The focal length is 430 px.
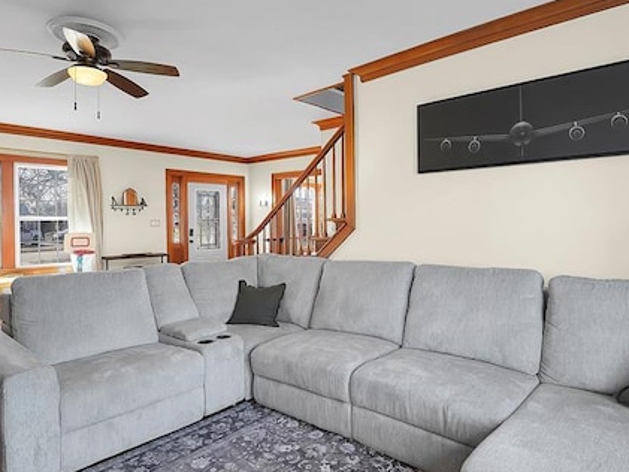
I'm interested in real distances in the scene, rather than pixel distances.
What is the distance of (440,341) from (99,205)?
5984 millimetres

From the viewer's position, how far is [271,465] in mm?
2202

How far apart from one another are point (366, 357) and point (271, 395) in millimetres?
729

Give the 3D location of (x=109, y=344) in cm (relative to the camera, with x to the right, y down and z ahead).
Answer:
(-126, 67, 272)

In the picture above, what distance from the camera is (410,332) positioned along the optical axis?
275 centimetres

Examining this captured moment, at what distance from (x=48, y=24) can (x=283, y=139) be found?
4315mm

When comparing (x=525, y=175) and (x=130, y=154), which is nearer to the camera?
(x=525, y=175)

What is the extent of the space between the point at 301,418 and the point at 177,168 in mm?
6285

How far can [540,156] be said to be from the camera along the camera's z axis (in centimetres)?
270

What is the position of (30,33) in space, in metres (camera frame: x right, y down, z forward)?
(-1.96, -1.40, 3.08)

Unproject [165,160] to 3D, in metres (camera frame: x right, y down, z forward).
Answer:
(-2.63, -1.33, 7.77)

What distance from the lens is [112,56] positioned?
3494mm

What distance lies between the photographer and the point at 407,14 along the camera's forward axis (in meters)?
2.75

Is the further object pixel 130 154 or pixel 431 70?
pixel 130 154

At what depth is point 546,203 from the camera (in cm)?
271

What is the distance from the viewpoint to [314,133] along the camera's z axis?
6.58m

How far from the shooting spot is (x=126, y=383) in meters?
2.32

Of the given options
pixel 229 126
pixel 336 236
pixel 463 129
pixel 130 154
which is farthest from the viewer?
pixel 130 154

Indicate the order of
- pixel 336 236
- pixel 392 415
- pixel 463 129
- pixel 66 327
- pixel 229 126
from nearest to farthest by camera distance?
pixel 392 415 < pixel 66 327 < pixel 463 129 < pixel 336 236 < pixel 229 126

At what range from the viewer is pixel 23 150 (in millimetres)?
6171

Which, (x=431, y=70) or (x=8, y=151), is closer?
(x=431, y=70)

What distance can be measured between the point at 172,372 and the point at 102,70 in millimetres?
2129

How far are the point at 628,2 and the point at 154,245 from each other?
7.18 metres
